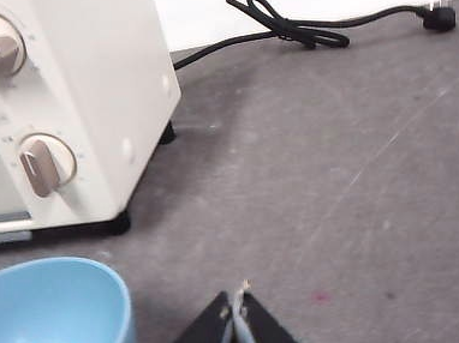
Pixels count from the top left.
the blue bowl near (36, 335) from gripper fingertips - 205 millimetres
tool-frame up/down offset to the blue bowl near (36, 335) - 105 millimetres down
